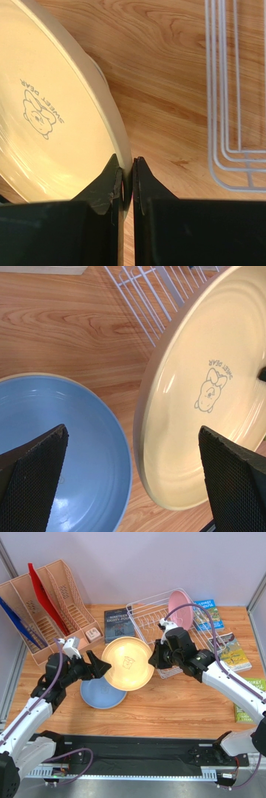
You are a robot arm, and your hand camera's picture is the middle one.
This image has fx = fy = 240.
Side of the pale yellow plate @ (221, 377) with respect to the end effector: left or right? right
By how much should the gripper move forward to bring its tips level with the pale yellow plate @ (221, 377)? 69 millimeters
